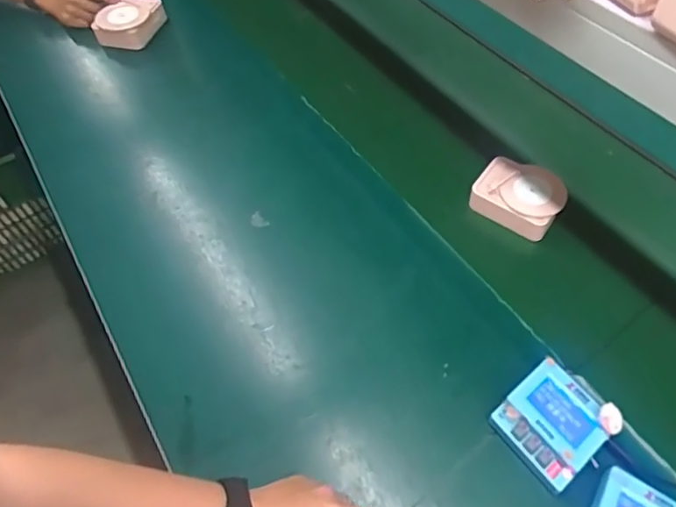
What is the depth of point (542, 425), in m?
0.589
